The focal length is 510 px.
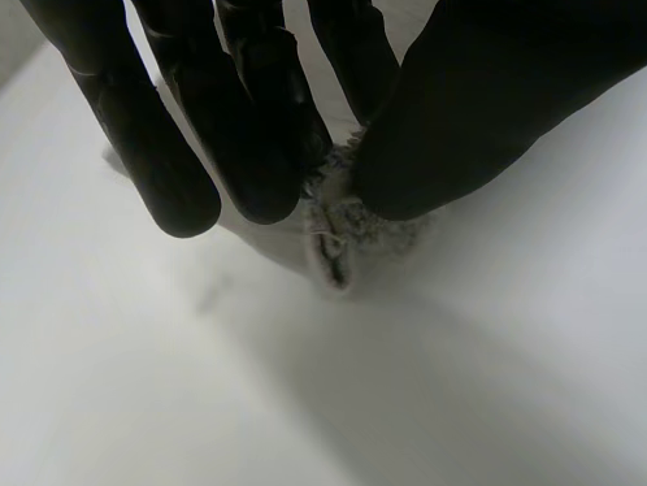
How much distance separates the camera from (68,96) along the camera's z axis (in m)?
0.55

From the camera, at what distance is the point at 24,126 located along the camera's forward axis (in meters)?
0.56

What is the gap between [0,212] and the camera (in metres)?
0.48

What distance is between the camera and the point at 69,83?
0.56 metres
